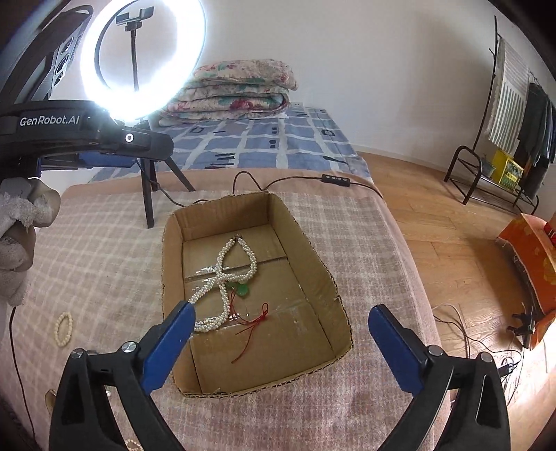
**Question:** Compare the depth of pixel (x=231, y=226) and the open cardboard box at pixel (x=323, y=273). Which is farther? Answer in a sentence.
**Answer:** As for pixel (x=231, y=226) and the open cardboard box at pixel (x=323, y=273), the farther away is pixel (x=231, y=226).

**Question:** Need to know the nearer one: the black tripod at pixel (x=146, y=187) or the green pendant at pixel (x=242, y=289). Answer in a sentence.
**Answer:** Between the black tripod at pixel (x=146, y=187) and the green pendant at pixel (x=242, y=289), the one that comes first in depth is the green pendant.

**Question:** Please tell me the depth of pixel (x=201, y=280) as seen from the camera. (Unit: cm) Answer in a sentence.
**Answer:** The depth of pixel (x=201, y=280) is 27.6 centimetres.

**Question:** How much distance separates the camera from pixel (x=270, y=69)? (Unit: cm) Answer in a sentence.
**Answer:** Pixel (x=270, y=69) lies at roughly 72.2 centimetres from the camera.

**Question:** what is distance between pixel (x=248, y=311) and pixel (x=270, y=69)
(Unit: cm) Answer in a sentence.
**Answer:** A straight line from pixel (x=248, y=311) to pixel (x=270, y=69) would be 97.2 centimetres long.

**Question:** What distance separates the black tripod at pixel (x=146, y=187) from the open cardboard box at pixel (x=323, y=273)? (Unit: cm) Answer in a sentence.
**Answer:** The real-world distance between the black tripod at pixel (x=146, y=187) and the open cardboard box at pixel (x=323, y=273) is approximately 34.4 centimetres.

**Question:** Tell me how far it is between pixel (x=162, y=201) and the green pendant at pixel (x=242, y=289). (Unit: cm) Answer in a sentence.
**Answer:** The 3D distance between pixel (x=162, y=201) and the green pendant at pixel (x=242, y=289) comes to 28.8 centimetres.

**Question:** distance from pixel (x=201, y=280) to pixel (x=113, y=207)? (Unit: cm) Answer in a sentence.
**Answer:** Measured point to point, pixel (x=201, y=280) and pixel (x=113, y=207) are 33.8 centimetres apart.

